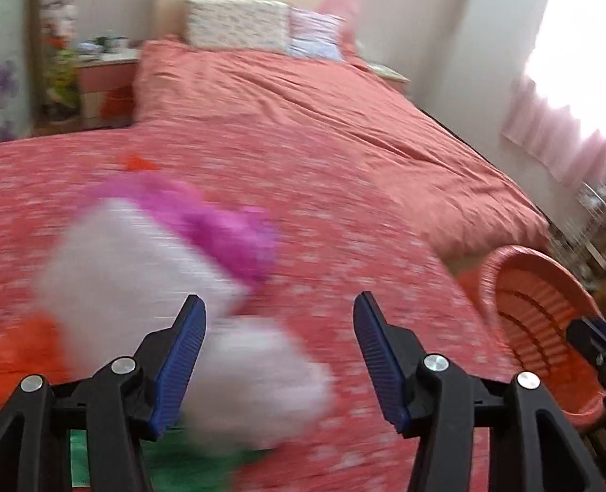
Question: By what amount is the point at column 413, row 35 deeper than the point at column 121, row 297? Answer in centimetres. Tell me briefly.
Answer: The point at column 413, row 35 sits 233.2 cm further back.

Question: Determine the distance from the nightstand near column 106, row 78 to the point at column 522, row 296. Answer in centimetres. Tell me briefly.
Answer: Roughly 215.4 cm in a straight line.

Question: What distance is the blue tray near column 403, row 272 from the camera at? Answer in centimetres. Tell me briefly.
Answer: I don't see the blue tray anywhere in the frame.

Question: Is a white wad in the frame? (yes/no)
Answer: yes

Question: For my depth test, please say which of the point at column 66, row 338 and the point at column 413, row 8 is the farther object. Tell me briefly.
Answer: The point at column 413, row 8 is further.

